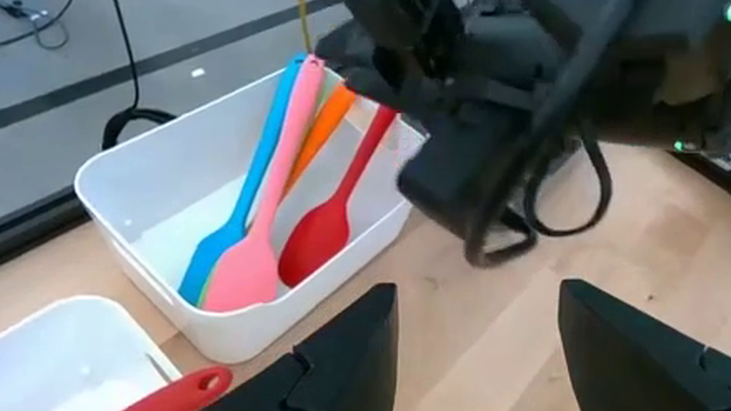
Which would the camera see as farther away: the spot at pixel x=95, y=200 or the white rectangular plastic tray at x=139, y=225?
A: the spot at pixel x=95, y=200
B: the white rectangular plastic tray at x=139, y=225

B

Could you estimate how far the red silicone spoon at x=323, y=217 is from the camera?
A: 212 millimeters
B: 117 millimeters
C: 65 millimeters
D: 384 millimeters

D

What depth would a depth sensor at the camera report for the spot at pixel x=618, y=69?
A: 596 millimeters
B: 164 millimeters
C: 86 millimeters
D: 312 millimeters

B

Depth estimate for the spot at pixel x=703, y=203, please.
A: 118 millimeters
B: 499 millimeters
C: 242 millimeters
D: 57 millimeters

B

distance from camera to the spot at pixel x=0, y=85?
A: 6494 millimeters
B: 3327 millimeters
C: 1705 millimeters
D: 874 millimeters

C

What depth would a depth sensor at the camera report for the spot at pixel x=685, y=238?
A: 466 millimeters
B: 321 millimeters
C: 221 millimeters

A

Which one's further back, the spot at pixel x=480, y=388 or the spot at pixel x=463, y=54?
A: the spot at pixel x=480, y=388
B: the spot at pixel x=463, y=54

A

